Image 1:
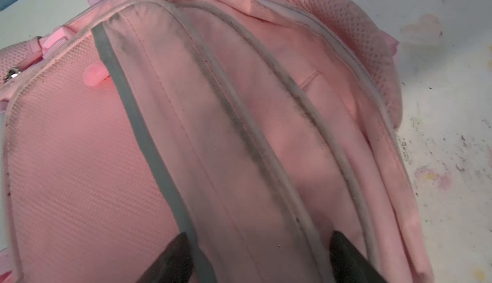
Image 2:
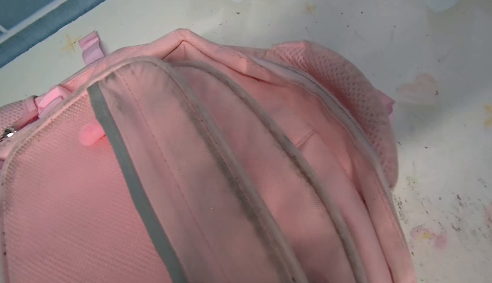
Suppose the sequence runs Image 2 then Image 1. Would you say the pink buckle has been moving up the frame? Yes.
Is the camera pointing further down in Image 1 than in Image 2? Yes.
